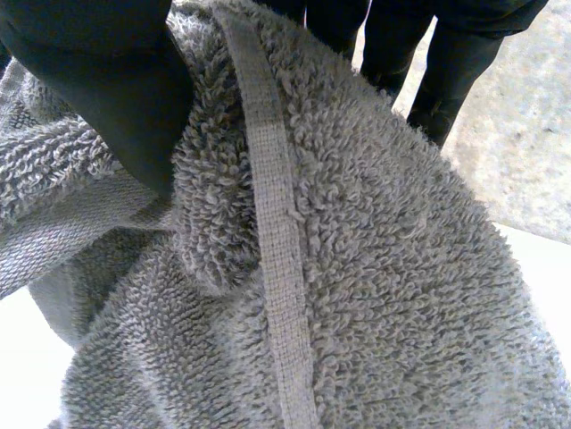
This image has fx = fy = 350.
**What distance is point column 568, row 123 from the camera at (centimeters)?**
Maybe 52.4 cm.

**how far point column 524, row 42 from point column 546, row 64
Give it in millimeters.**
~48 mm

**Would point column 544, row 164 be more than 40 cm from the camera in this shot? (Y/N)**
Y

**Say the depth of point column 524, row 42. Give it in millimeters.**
Somewhere near 534 mm.

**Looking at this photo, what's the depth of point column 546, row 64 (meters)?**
Depth: 0.524 m.

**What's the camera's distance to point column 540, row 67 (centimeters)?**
About 53.0 cm from the camera.

